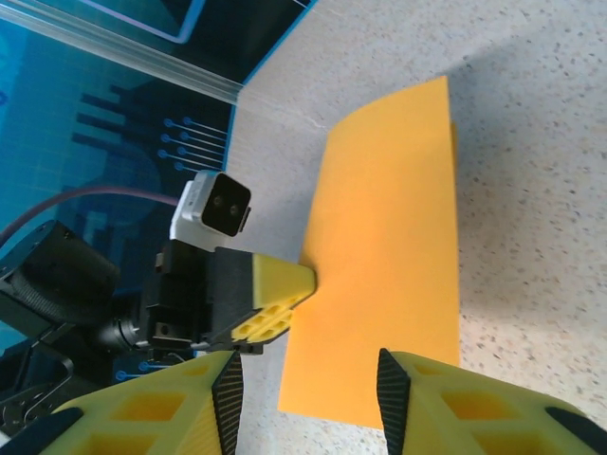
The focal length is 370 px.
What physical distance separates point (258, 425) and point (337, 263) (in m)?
0.342

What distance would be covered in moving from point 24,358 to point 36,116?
1.987 ft

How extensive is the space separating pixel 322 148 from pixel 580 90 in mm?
287

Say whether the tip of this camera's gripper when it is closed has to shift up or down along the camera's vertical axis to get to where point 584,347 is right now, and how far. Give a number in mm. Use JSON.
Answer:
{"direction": "down", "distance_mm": 25}

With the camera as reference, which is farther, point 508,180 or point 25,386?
point 25,386

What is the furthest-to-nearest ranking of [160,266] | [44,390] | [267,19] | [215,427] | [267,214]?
[267,19] → [267,214] → [44,390] → [160,266] → [215,427]

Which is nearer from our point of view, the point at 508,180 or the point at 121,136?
the point at 508,180

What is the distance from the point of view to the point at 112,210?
2.445ft

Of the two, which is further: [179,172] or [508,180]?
[179,172]

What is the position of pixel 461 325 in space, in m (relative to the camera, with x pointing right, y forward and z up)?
(0.106, 0.251, -0.064)

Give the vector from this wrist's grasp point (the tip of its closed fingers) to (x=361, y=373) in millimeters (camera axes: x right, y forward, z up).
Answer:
(28, 96, -38)

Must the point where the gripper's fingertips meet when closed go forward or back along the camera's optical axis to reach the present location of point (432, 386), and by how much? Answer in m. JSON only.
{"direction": "back", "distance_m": 0.023}

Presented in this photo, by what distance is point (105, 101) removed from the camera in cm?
76.4

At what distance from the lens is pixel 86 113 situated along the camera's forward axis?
74.4 centimetres

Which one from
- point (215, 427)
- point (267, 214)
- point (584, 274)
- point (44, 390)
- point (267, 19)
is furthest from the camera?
point (267, 19)

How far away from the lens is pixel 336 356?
0.660 feet

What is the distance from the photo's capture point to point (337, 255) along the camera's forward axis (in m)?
0.226

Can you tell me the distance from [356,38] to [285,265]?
347mm

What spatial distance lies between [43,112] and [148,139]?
0.630ft

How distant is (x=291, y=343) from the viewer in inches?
8.77

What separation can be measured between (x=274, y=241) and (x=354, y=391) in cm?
35.9

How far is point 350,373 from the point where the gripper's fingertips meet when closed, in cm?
10.9

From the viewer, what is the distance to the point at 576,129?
0.696 ft

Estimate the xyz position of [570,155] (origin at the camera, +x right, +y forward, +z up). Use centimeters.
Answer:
(15.3, 21.2, 4.4)

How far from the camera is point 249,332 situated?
0.766 ft

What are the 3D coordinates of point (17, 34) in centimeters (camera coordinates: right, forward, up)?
(-54.5, 69.9, 37.4)

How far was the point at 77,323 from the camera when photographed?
10.30 inches
